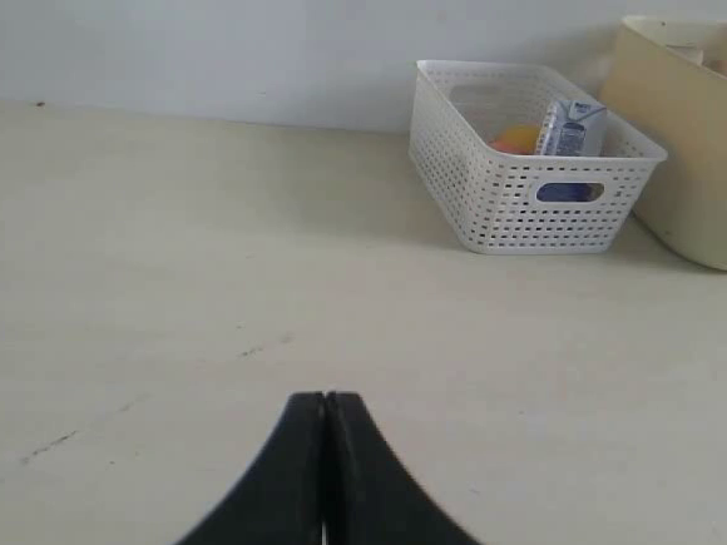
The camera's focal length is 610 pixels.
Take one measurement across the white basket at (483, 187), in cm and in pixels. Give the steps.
Actual size ≈ 22.0 cm
Edges: (411, 154), (655, 166)
Size in pixels = √((655 - 411)² + (166 - 154)²) = 244 px
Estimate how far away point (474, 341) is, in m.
0.40
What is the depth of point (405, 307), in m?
0.42
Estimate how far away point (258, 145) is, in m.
0.62
